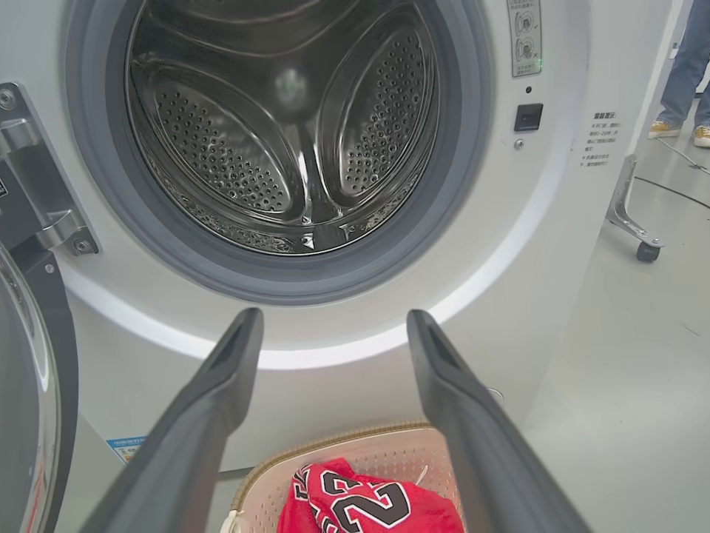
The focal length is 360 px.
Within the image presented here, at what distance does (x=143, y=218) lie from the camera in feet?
0.995

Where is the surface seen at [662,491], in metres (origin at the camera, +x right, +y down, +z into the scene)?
(0.404, 0.297, 0.476)

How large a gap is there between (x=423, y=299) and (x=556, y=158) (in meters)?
0.181

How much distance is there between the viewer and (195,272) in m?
0.340

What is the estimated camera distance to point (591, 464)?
51.1cm

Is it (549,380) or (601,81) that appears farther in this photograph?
(549,380)

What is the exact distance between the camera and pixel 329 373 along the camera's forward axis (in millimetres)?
412

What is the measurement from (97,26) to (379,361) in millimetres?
382

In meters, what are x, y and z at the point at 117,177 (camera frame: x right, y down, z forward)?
(-0.190, -0.071, 0.281)

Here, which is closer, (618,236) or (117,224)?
(117,224)

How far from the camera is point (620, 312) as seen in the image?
2.518ft

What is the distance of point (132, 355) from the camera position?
14.35 inches

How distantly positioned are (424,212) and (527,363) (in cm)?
24.9

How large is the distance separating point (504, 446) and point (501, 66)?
0.944 ft

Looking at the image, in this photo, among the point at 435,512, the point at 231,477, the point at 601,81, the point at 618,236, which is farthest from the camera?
the point at 618,236

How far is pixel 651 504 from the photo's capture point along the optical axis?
0.464 m

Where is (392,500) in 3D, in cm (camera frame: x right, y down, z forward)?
(3.6, 22.4, 35.3)

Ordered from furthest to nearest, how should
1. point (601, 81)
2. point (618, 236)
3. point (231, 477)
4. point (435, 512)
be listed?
point (618, 236), point (231, 477), point (435, 512), point (601, 81)

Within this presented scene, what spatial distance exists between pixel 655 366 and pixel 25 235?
2.902 feet

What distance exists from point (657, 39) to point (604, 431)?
52.8 centimetres

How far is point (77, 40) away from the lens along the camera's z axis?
0.745 ft

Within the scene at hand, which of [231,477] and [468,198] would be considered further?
[231,477]

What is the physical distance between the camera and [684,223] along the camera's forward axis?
1.068m
